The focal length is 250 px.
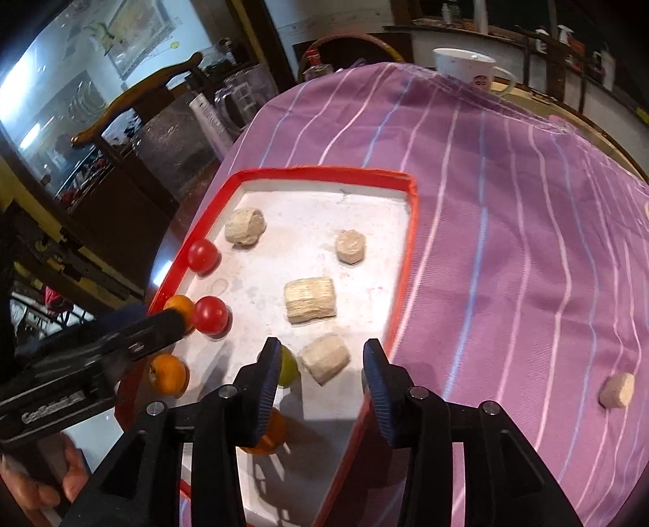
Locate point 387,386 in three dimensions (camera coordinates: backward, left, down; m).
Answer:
(-0.081, -0.024, 0.038)

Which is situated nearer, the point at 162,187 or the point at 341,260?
the point at 341,260

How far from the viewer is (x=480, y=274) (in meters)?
0.158

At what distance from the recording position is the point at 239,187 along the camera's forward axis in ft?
0.886

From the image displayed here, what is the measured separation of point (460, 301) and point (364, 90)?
0.304m

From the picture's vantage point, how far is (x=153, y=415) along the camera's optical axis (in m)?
0.059

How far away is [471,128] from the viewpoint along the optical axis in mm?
252

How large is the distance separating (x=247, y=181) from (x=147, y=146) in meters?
0.399

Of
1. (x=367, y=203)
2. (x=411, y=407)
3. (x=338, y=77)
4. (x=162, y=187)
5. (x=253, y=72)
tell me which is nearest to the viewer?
(x=411, y=407)

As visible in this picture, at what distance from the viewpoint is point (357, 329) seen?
0.551 ft

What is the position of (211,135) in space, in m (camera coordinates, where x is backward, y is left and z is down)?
(-0.282, 0.151, -0.201)

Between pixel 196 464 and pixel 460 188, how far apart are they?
0.263 m

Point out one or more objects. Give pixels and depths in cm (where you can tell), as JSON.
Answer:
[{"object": "white mug", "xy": [466, 68]}, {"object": "green round fruit", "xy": [289, 367], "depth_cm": 15.3}, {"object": "purple striped cloth", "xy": [506, 211], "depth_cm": 17.9}]

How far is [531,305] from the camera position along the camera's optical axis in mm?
134

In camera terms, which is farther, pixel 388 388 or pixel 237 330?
pixel 237 330

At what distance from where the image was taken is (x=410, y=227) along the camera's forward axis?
0.165 metres

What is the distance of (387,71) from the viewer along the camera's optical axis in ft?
0.831

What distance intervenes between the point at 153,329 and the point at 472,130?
401mm
